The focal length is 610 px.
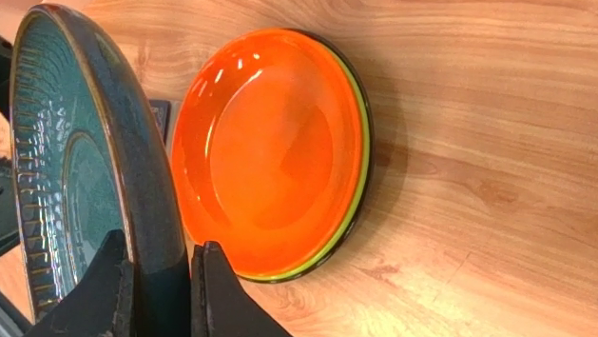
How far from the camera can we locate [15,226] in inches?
9.31

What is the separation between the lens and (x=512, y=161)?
12.54 inches

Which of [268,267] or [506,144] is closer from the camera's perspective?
[506,144]

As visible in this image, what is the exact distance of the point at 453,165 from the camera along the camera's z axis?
1.103 ft

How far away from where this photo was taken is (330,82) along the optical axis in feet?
1.17

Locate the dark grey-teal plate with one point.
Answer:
[72, 152]

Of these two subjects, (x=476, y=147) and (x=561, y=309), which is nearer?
(x=561, y=309)

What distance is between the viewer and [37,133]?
202 millimetres

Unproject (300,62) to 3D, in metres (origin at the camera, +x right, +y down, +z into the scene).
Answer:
(0.000, -0.063, 0.376)

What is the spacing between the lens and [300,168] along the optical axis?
0.38 metres

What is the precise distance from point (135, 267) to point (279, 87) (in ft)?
0.97

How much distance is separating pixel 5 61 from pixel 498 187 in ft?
0.85

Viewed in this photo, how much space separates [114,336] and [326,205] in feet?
0.92

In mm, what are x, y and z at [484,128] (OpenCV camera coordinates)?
(89, -20, 329)

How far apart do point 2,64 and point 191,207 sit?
0.525 feet

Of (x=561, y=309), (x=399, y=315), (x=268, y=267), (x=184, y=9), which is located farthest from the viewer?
(x=184, y=9)

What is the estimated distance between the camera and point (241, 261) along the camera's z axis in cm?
38.2

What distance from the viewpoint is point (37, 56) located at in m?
0.17
